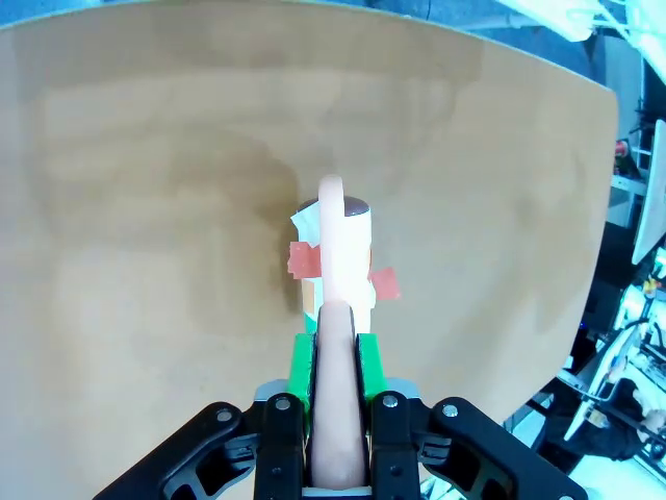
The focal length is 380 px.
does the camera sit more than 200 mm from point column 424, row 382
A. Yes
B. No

A.

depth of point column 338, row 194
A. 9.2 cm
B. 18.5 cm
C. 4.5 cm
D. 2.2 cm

B.

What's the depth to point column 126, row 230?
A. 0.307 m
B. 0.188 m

B.

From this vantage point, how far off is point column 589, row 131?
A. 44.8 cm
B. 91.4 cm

A.

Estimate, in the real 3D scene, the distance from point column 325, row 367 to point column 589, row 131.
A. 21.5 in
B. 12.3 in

A.

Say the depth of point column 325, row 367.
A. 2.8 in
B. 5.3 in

B.

